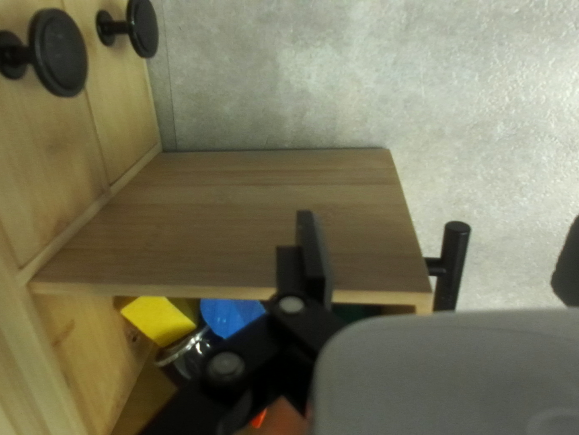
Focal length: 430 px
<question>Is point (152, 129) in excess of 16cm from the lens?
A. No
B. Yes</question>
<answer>B.</answer>
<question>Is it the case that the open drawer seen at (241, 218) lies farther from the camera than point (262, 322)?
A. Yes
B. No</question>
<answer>A.</answer>
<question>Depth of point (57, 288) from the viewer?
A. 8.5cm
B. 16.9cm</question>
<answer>B.</answer>
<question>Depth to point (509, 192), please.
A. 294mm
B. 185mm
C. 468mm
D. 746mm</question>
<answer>A.</answer>
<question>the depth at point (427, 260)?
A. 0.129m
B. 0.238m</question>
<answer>B.</answer>
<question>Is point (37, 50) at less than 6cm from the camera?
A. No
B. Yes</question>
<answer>A.</answer>
